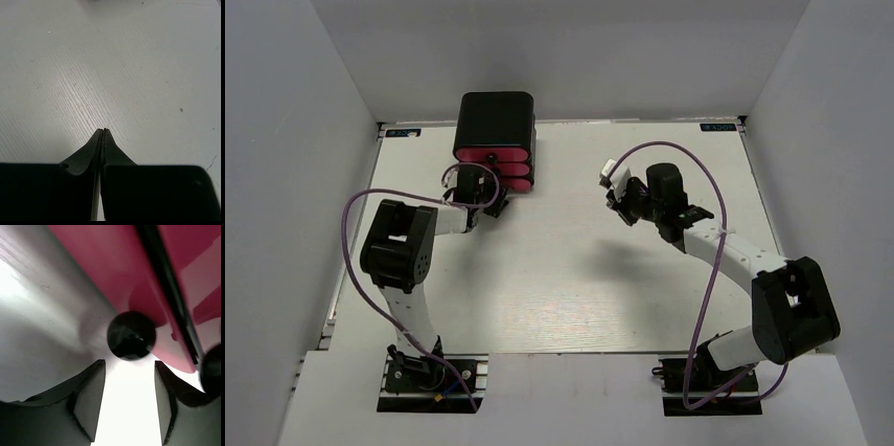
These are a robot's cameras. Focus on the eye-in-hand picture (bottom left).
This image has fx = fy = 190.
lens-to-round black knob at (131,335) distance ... 9.6 cm
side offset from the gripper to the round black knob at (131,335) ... 0.3 cm to the right
